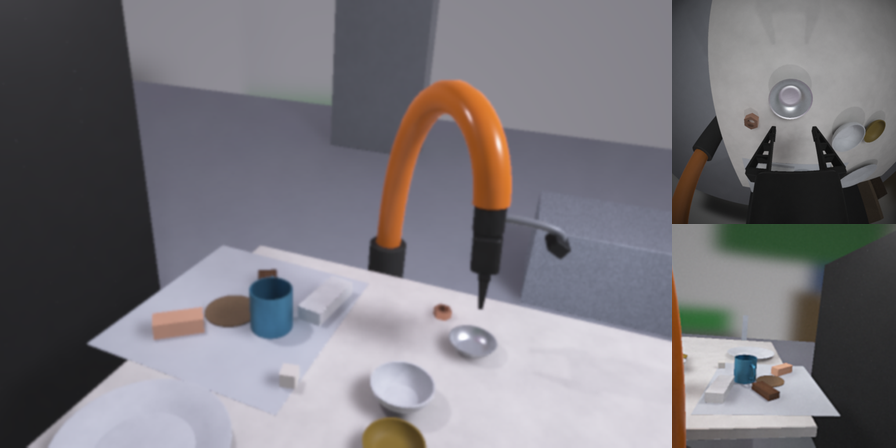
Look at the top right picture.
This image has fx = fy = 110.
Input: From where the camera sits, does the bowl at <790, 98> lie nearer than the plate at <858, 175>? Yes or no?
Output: yes
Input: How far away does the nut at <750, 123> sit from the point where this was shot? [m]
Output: approximately 0.264 m
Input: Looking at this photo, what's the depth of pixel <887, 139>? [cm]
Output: approximately 32.2 cm
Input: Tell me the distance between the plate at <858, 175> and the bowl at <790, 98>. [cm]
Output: approximately 58.9 cm
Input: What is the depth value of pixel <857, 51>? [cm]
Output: approximately 17.9 cm
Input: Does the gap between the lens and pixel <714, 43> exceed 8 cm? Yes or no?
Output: yes
